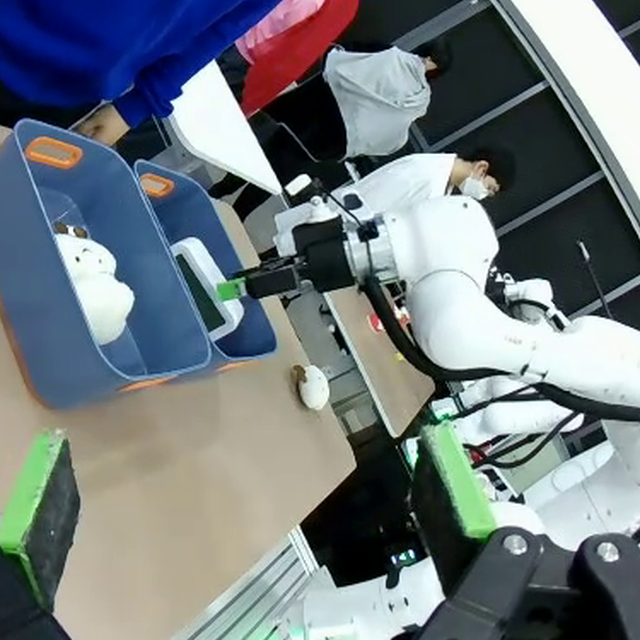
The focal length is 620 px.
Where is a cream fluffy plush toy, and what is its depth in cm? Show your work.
Position in the image: (106, 301)
Endpoints: (82, 237), (120, 334)
Apparent span = sqrt((120 - 82)^2 + (334 - 237)^2) = 104 px
Actual span: about 10.8 cm
Depth = focal length * actual span / apparent span = 620 * 10.8 / 104 = 64.4 cm
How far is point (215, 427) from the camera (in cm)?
78.4
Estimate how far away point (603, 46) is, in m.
3.20
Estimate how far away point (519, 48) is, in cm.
351.0
